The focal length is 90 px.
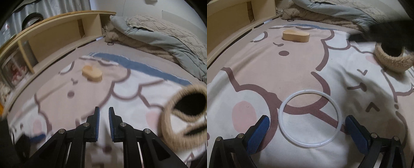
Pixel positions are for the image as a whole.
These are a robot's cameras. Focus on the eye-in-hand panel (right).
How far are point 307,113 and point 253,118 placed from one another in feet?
0.236

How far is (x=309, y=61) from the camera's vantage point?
0.190 meters

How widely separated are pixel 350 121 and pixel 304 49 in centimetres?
19.7

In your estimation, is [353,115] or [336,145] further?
[353,115]

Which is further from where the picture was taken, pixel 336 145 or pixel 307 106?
pixel 307 106

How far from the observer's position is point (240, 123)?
85 millimetres

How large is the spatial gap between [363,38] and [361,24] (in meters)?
0.548

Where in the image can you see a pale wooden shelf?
(233, 17)

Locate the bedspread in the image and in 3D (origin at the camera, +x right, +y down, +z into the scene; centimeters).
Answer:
(292, 71), at (-3.1, -2.2, 16.3)

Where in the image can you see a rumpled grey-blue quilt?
[337,8]

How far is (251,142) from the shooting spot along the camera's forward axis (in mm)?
56

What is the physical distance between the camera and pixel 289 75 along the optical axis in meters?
0.155

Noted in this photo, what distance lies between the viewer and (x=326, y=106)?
0.402 feet

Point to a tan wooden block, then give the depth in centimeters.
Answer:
(296,36), 24.5 centimeters

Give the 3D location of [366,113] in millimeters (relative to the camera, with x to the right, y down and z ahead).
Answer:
(86, 44, 117)

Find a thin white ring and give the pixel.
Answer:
(310,119)

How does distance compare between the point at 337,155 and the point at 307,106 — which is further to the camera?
the point at 307,106

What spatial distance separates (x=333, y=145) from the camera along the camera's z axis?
0.086 meters

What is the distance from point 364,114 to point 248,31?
2.020 feet

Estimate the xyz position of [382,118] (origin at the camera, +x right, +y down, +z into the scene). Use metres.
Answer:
(0.120, 0.054, 0.108)

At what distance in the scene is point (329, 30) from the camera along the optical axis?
287 millimetres

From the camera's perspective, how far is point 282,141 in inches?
3.31
